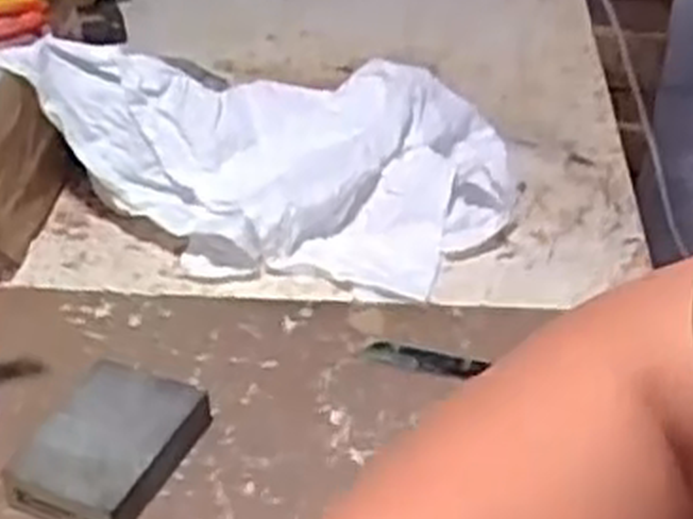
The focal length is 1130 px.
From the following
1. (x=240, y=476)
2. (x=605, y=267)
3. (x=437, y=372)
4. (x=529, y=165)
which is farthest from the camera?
(x=529, y=165)

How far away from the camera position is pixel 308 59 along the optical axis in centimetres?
111.3

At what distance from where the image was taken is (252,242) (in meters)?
0.764

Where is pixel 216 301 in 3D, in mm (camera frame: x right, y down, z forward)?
(-86, 27, 735)

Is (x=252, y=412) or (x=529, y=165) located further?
(x=529, y=165)

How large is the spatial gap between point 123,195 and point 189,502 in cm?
29.2

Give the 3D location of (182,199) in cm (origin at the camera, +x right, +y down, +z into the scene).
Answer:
(-11.9, -4.3, 81.2)

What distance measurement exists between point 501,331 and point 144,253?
265 millimetres

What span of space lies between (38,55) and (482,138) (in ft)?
1.083

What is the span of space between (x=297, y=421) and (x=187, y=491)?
77 mm

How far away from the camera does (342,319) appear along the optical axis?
706mm

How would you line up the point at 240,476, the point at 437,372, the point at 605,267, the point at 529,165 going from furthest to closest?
the point at 529,165 > the point at 605,267 > the point at 437,372 > the point at 240,476

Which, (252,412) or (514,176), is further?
(514,176)

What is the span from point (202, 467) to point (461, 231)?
0.924 ft

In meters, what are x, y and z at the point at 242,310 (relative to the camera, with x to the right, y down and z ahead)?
(-0.067, 0.033, 0.725)

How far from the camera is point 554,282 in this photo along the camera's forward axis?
0.762 metres

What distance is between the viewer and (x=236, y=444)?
2.036ft

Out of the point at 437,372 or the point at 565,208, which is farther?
the point at 565,208

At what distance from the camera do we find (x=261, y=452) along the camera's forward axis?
61.5 cm

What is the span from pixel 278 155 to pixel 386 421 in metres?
0.277

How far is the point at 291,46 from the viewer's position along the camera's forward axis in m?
1.114

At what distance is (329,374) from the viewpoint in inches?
25.96

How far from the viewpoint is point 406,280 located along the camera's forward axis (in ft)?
2.462
